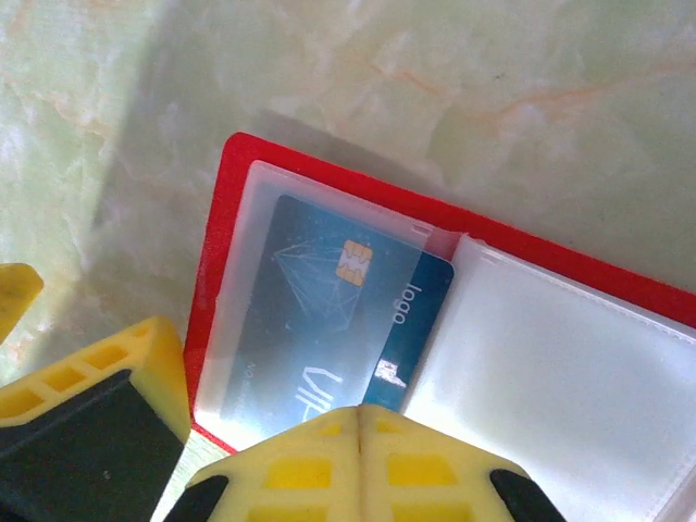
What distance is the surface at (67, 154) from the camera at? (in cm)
About 19.5 cm.

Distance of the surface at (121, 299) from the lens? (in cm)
Close to 18.7 cm.

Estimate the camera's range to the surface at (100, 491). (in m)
0.107 m from the camera.

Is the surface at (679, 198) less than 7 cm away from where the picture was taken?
No.

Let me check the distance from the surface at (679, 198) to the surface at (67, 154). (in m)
0.231 m or so.

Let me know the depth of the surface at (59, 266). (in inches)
8.2 in.

